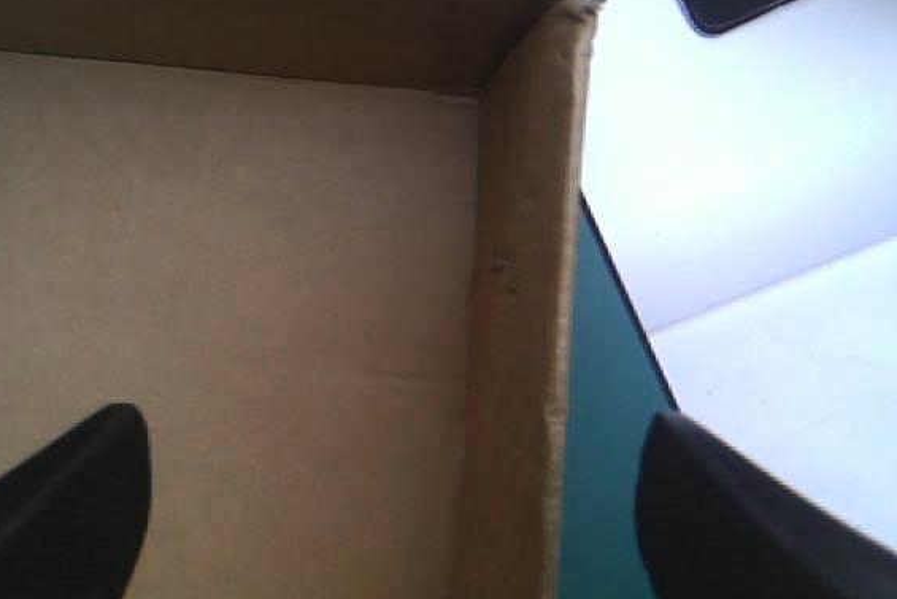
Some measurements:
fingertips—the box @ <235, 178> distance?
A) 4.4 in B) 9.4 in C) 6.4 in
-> C) 6.4 in
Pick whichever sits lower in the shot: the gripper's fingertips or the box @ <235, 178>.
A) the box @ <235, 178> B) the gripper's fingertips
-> B) the gripper's fingertips
